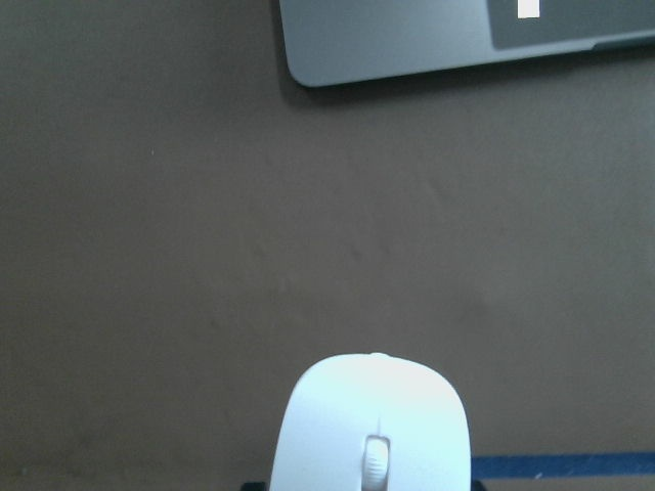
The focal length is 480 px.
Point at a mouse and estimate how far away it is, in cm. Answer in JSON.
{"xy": [374, 421], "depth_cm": 13.0}
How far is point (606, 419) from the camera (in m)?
0.205
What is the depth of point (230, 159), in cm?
20.7
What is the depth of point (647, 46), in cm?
20.6
